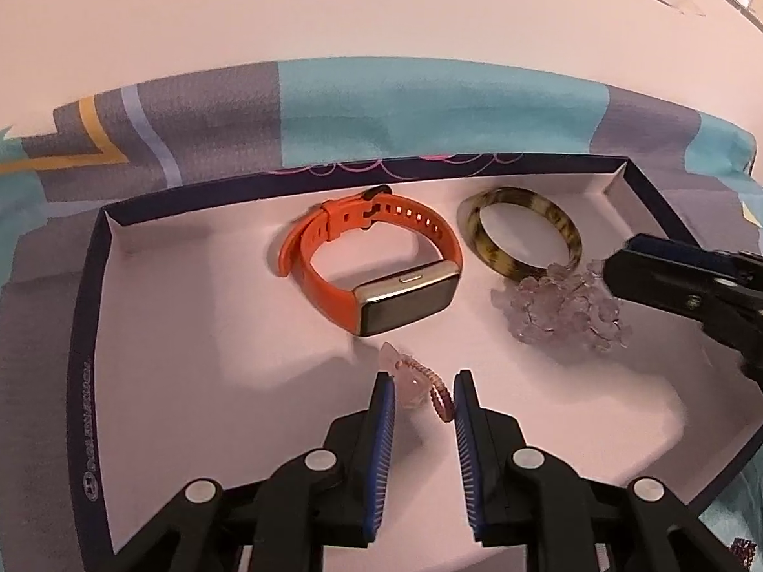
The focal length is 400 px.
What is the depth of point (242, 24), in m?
0.169
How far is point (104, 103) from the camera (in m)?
0.151
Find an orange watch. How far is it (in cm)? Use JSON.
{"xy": [384, 304], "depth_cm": 13.9}
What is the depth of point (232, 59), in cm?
18.3
